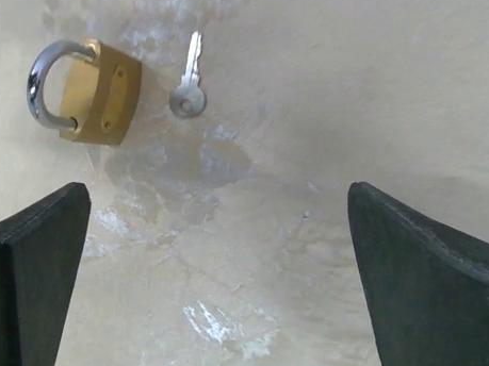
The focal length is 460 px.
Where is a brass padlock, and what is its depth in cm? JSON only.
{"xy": [102, 86], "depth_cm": 21.6}
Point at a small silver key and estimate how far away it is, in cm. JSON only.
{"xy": [186, 95], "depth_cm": 23.7}
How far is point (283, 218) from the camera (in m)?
0.22
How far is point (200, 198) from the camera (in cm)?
23.1
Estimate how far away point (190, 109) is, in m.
0.24
